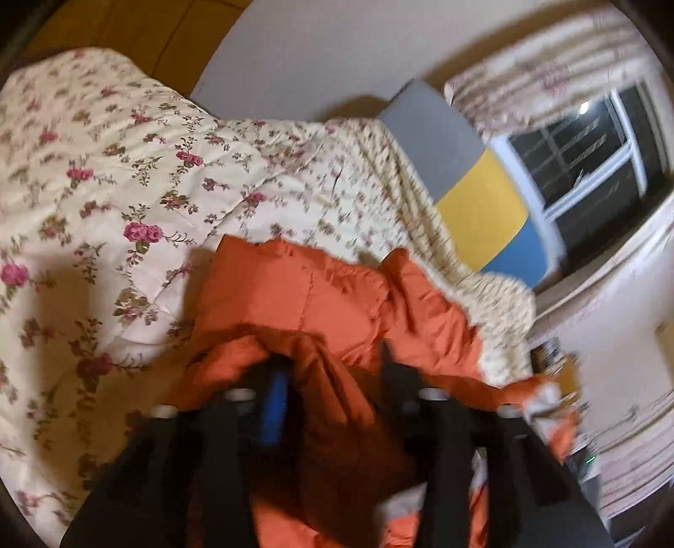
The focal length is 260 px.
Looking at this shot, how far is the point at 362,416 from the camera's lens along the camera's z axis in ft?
0.286

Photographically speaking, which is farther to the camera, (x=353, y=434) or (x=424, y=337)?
(x=424, y=337)

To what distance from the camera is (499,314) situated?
1.076 meters

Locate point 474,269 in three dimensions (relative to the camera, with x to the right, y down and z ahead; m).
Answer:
(0.602, -0.057, 1.014)

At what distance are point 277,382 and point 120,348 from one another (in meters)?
0.115

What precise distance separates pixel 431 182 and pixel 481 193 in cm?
22.2

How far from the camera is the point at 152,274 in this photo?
154 mm

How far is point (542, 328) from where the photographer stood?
124.1 cm

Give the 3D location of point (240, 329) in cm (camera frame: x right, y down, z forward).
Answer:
(-5.2, 2.6, 13.5)

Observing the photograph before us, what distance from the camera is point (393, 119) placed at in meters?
0.772

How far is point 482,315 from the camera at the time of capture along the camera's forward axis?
106.6 centimetres

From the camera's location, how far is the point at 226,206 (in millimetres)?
230

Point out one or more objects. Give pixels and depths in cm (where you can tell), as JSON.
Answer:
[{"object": "floral quilt", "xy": [106, 190]}, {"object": "curtained window", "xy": [589, 140]}, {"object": "orange padded jacket", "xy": [295, 296], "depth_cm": 16.4}]

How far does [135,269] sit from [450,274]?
99.8 cm

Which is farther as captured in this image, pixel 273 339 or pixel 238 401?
pixel 273 339

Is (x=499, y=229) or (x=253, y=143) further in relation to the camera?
(x=499, y=229)

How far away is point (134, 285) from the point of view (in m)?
0.140

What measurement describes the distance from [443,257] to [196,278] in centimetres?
91.2
